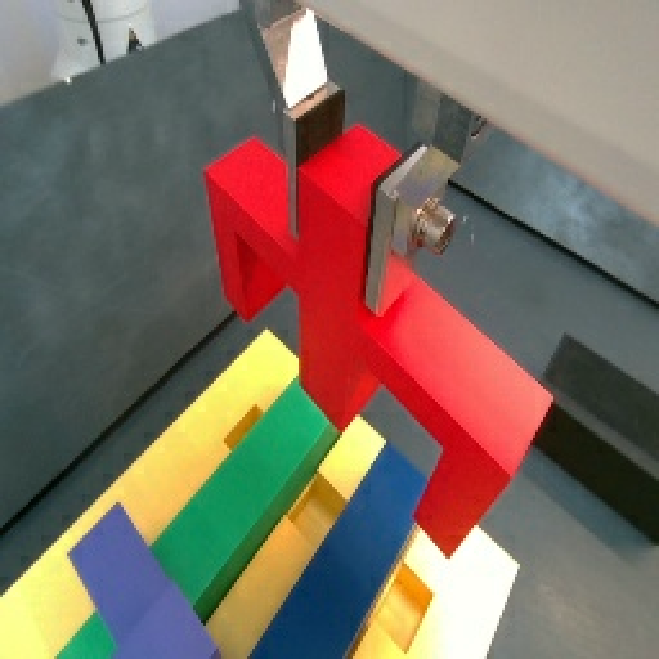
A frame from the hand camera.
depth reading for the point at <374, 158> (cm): 13.8
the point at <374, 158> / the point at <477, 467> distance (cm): 8.5
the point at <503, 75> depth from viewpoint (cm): 6.5
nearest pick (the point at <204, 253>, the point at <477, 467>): point at <477, 467>
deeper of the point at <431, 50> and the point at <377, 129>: point at <377, 129>
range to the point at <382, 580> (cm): 22.3
